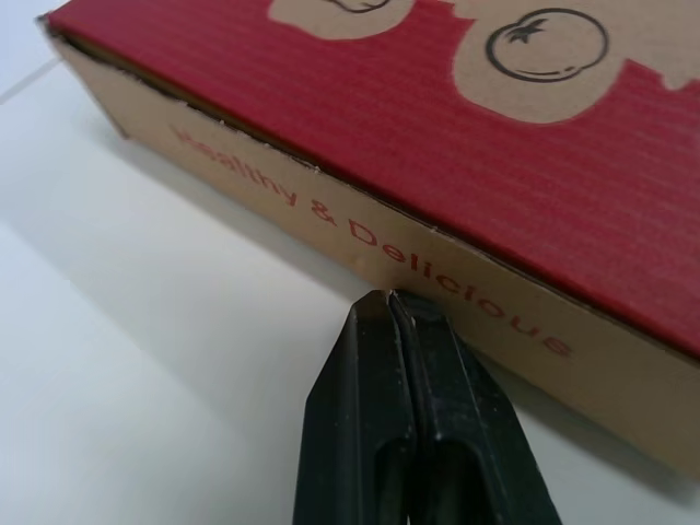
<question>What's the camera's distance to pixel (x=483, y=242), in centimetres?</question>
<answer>6.6</answer>
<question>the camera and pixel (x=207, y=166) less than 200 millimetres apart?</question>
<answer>yes</answer>
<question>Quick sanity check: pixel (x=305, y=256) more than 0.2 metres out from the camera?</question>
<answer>no</answer>
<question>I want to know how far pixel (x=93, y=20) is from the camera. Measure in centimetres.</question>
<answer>9.7</answer>
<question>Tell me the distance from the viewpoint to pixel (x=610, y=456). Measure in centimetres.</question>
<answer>8.8</answer>
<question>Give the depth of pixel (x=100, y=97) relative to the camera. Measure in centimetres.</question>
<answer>11.8</answer>
